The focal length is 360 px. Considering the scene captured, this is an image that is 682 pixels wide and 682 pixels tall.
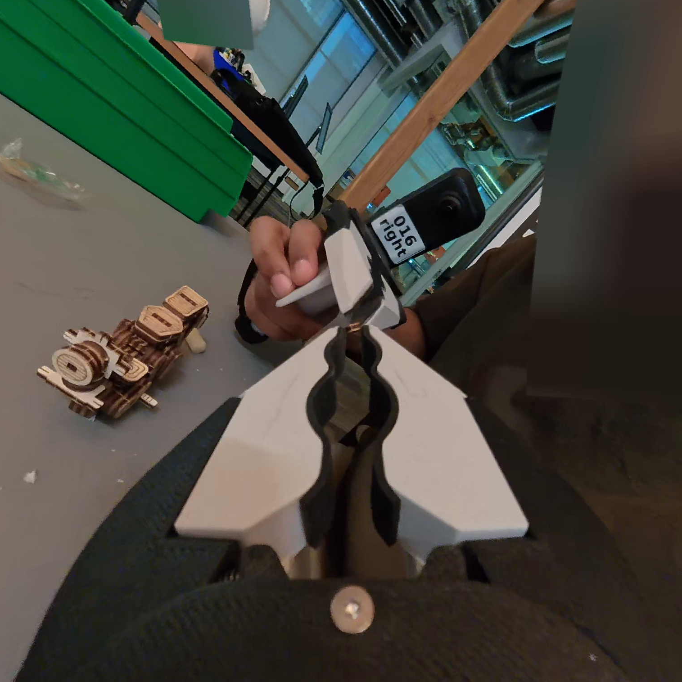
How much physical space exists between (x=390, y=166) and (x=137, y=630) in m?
2.927

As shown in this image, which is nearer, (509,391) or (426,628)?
(426,628)

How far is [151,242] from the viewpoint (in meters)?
0.324

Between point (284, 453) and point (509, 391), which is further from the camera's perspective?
point (509, 391)

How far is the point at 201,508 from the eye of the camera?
67 mm

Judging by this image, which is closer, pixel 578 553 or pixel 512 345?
pixel 578 553

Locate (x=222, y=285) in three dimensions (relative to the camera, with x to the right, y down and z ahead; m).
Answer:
(-0.113, -0.052, 0.360)

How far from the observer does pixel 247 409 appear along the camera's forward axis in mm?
91

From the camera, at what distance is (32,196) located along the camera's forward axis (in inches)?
10.04

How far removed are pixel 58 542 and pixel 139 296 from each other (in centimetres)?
16.9

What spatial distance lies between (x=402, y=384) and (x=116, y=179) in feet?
1.300

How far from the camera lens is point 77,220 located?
27.0 cm

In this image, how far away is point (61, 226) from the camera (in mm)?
253

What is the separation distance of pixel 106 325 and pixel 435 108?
287.9 cm

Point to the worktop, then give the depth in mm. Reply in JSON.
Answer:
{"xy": [20, 398], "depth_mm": 148}

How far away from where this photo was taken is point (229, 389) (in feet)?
0.806

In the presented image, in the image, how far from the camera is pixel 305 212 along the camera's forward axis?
481.8 cm

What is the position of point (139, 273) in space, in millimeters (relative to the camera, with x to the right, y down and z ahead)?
(-145, -47, 274)
